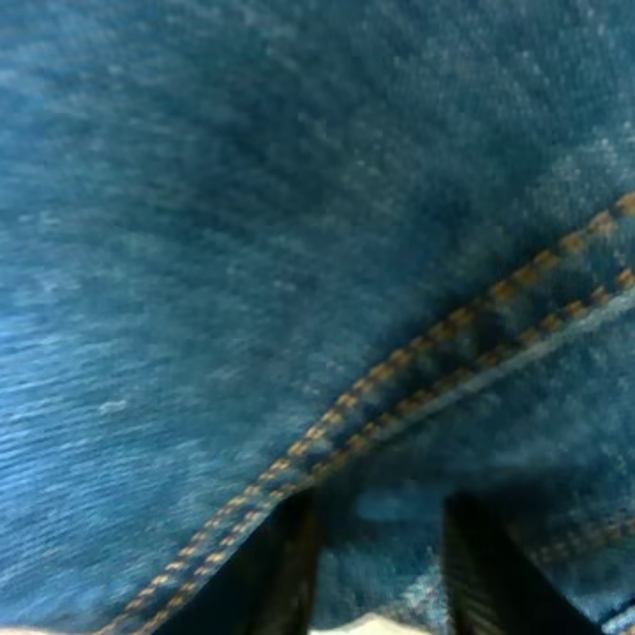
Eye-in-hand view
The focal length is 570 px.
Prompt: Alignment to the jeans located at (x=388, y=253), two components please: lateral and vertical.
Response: 0.2 cm right, 4.8 cm up

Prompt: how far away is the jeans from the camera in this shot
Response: 7.4 cm

